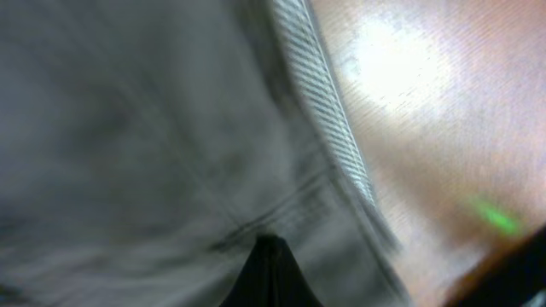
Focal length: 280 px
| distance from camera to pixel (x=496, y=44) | 14 cm. |
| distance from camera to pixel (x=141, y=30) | 8 cm. |
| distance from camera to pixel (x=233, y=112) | 10 cm. |
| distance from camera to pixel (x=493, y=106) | 15 cm. |
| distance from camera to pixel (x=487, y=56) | 14 cm. |
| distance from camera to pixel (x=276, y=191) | 12 cm. |
